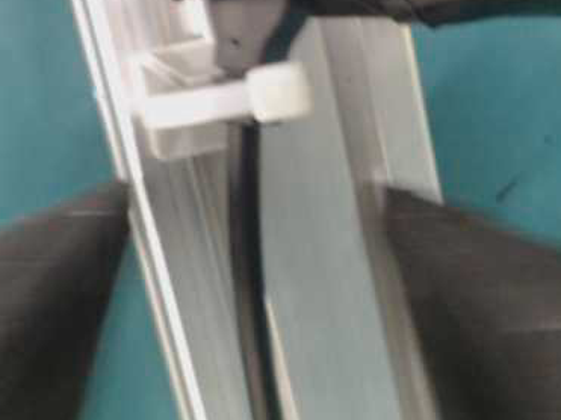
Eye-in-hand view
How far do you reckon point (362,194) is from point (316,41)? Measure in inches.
Approx. 1.3 in.
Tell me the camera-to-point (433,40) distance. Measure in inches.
Approx. 8.8 in.
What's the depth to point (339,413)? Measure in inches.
Approx. 8.0 in.
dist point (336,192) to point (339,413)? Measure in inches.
Approx. 1.8 in.
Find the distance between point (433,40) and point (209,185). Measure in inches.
Approx. 2.7 in.
